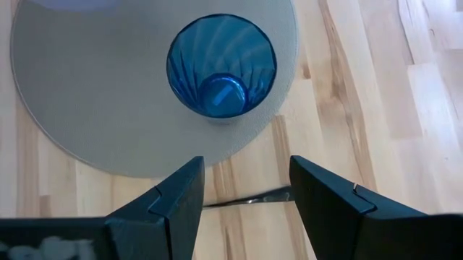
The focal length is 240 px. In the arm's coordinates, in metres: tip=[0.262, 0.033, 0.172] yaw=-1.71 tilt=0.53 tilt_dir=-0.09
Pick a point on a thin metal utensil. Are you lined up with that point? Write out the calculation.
Thin metal utensil: pixel (270, 196)
Going straight down, the gripper lands at: (243, 168)
Gap right in the picture ≈ 0.032 m
Gap up in the picture ≈ -0.034 m
Picture right, in the arm's axes = (cos(yaw), sin(yaw)) = (cos(-1.71), sin(-1.71)) = (-0.139, -0.990)
Picture up, in the arm's axes = (-sin(yaw), cos(yaw)) = (0.990, -0.139)
Move = gap right × picture right + gap up × picture up = 0.032 × (-0.139, -0.990) + (-0.034) × (0.990, -0.139) = (-0.038, -0.027) m
Target = tip + move = (0.262, 0.033) + (-0.038, -0.027) = (0.224, 0.006) m
Distance to move = √((-0.038)² + (-0.027)²) = 0.047 m
Lined up (within 0.02 m)? 0.047 ≥ 0.02, so no
